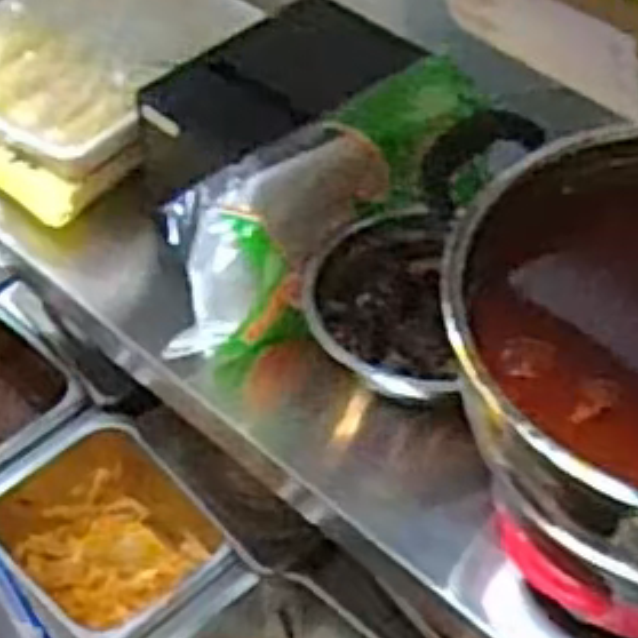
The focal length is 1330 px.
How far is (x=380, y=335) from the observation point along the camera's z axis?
2.675 feet

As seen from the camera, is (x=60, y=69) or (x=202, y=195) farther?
(x=60, y=69)

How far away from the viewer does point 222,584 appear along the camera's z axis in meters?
0.941

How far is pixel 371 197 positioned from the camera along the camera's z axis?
0.817 meters

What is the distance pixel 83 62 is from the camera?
0.894 metres

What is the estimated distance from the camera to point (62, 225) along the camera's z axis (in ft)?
2.881

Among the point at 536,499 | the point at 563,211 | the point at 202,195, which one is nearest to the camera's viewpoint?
the point at 536,499

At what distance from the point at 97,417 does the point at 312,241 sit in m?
0.326

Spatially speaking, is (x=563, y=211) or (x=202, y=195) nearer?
(x=202, y=195)

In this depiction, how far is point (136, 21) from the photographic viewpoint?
928 millimetres

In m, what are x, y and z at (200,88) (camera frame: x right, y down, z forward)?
(-0.076, -0.147, 0.852)

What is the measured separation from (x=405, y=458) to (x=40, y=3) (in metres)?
0.402

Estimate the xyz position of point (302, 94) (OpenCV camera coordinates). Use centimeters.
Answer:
(-1.1, -14.2, 85.1)

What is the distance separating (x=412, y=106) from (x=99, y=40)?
234 mm

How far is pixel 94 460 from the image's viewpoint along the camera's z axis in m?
1.051

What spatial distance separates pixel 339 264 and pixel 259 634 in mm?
318

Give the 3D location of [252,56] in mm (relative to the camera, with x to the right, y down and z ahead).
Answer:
(-44, -171, 872)

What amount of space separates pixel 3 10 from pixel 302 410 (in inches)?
13.86

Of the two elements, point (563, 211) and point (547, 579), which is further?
point (563, 211)

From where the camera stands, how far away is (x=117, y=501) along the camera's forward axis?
3.491ft

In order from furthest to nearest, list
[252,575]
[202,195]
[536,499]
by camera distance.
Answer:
[252,575] → [202,195] → [536,499]

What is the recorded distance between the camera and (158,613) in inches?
36.35

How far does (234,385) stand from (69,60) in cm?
25.7
